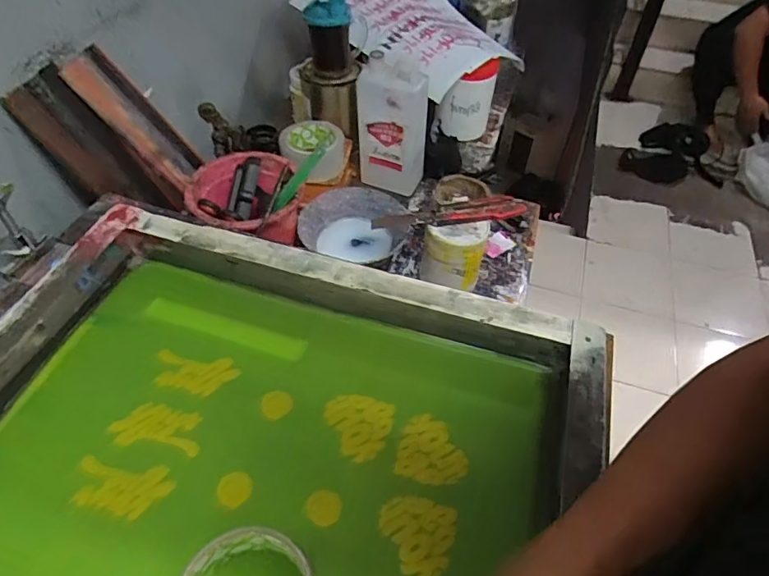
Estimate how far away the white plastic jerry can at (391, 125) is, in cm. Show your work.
Opposite edges: (393, 55), (389, 191)
True size parallel to the image plane ≈ 21.6 cm
Size in the image = √((393 - 389)² + (191 - 55)²) = 136 px
Focal length ≈ 510 px
Depth = focal length × true size / size in the image = 510 × 21.6 / 136 = 81.0 cm
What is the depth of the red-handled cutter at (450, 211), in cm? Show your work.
Opposite edges: (371, 220), (527, 204)
True size parallel to the image plane ≈ 20.2 cm
Size in the image = √((527 - 371)² + (220 - 204)²) = 157 px
Depth = focal length × true size / size in the image = 510 × 20.2 / 157 = 65.6 cm
